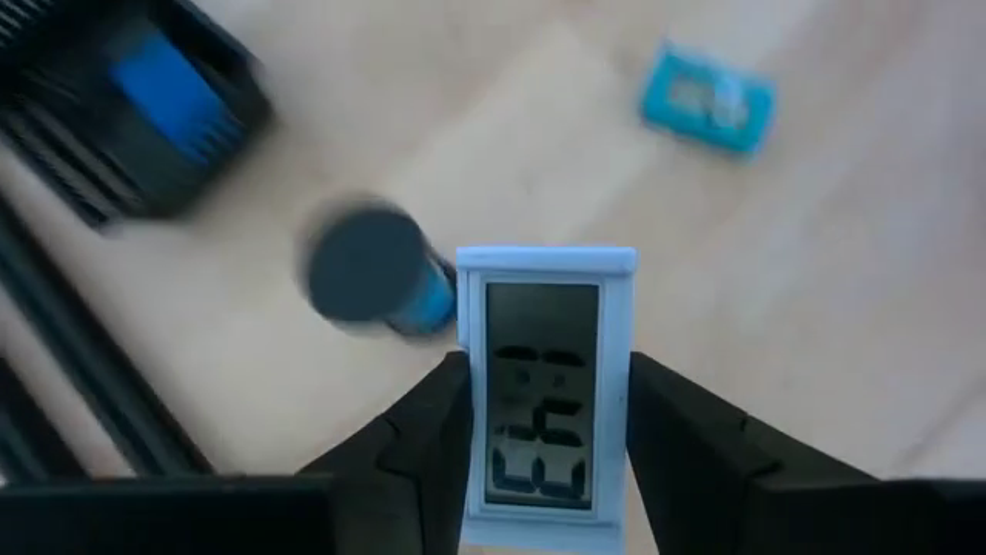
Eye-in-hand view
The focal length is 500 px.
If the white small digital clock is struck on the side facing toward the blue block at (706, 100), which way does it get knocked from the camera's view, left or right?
Left.
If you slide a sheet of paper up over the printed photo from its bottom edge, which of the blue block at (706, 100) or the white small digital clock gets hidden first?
The white small digital clock.
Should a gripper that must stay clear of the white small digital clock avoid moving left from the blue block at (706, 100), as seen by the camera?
Yes.
